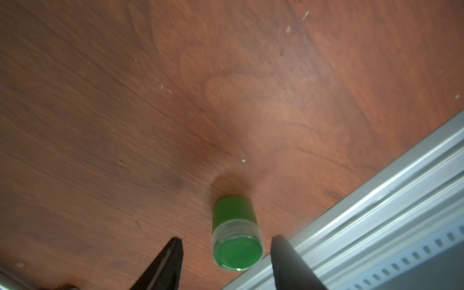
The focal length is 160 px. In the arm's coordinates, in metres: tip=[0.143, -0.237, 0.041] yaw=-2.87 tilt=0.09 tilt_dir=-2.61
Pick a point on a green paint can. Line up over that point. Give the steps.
Green paint can: at (236, 233)
Spot straight below the gripper: (227, 227)
Gap right in the image: about 0.005 m
Gap up in the image: about 0.000 m
Image right, in the arm's axes = (cos(yaw), sin(yaw)) = (cos(-2.87), sin(-2.87)) = (-0.963, -0.268)
Image up, in the arm's axes = (-sin(yaw), cos(yaw)) = (0.268, -0.963)
Move = gap right * image right + gap up * image up = 0.005 * (-0.963, -0.268) + 0.000 * (0.268, -0.963) = (-0.005, -0.001) m
Goal = tip + move = (0.143, -0.237) + (-0.005, -0.001) = (0.138, -0.238) m
Length of the move = sqrt((-0.005)^2 + (-0.001)^2) = 0.005 m
Lined up already (within 0.02 m)? 0.005 < 0.02, so yes
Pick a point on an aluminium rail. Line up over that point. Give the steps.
Aluminium rail: at (377, 200)
Spot straight below the gripper: (227, 227)
Gap right in the image: about 0.130 m
Gap up in the image: about -0.012 m, ignoring height (the point only appears above the landing spot because of the viewpoint)
Image right, in the arm's axes = (cos(yaw), sin(yaw)) = (cos(-2.87), sin(-2.87)) = (-0.963, -0.268)
Image up, in the arm's axes = (-sin(yaw), cos(yaw)) = (0.268, -0.963)
Move = gap right * image right + gap up * image up = 0.130 * (-0.963, -0.268) + (-0.012) * (0.268, -0.963) = (-0.128, -0.023) m
Goal = tip + move = (0.143, -0.237) + (-0.128, -0.023) = (0.015, -0.260) m
Length of the move = sqrt((-0.128)^2 + (-0.023)^2) = 0.130 m
Lined up already (within 0.02 m)? 0.130 >= 0.02, so no
